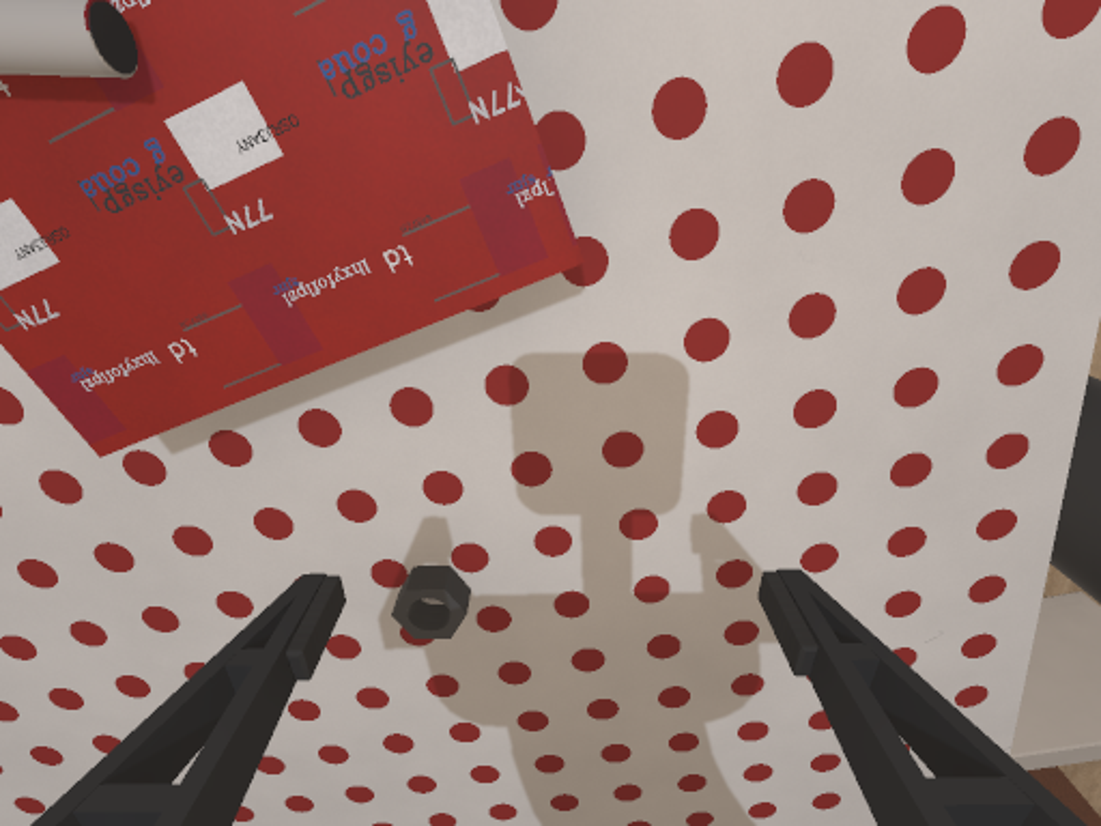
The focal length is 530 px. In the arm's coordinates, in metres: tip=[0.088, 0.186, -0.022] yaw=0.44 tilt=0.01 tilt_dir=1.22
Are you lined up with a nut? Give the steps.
Nut: at (431, 614)
Where the gripper would land: (548, 424)
Gap right in the picture ≈ -0.037 m
Gap up in the picture ≈ -0.062 m
Picture right, in the arm's axes = (cos(yaw), sin(yaw)) = (cos(0.44), sin(0.44)) = (0.905, 0.426)
Picture up, in the arm's axes = (-sin(yaw), cos(yaw)) = (-0.426, 0.905)
Move = gap right × picture right + gap up × picture up = -0.037 × (0.905, 0.426) + (-0.062) × (-0.426, 0.905) = (-0.007, -0.072) m
Goal = tip + move = (0.088, 0.186) + (-0.007, -0.072) = (0.081, 0.114) m
Distance to move = √((-0.007)² + (-0.072)²) = 0.072 m
Lined up (within 0.02 m)? 0.072 ≥ 0.02, so no
